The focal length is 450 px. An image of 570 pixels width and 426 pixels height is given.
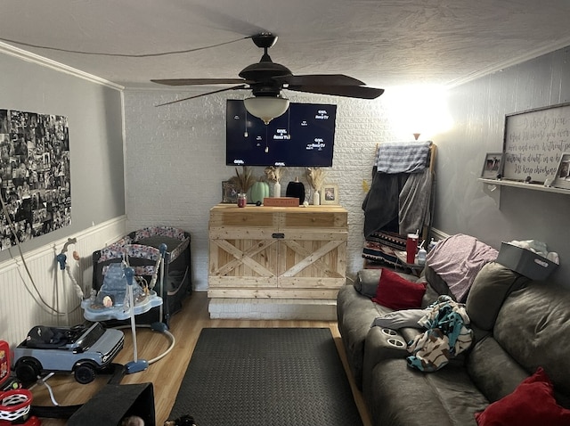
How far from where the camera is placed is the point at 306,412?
9.69 ft

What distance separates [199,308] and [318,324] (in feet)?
4.33

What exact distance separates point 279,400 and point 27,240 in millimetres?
2173

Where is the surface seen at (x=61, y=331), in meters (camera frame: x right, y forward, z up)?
(-1.69, 3.40, -0.89)

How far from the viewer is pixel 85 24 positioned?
2414mm

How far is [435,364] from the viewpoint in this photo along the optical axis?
2699mm

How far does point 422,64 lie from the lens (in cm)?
345

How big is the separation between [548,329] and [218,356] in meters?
2.43

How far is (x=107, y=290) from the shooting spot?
12.0 ft

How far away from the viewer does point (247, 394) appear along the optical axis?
314cm

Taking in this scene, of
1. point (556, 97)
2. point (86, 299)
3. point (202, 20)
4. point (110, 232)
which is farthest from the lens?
point (110, 232)

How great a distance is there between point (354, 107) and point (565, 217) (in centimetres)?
295

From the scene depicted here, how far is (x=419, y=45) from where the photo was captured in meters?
2.81

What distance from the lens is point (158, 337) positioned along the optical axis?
4109mm

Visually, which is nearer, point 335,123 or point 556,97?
point 556,97

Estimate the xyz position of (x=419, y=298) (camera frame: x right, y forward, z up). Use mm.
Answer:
(1107, 3705, -698)

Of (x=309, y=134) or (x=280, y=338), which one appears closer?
(x=280, y=338)

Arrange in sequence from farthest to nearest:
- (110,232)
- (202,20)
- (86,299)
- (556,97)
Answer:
(110,232) → (86,299) → (556,97) → (202,20)

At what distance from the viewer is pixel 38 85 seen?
3488 mm

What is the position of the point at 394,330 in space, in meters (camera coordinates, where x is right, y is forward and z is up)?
(0.76, 3.14, -0.81)

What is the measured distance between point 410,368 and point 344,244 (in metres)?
1.98

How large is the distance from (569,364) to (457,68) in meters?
2.37

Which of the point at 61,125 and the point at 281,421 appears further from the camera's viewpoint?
the point at 61,125
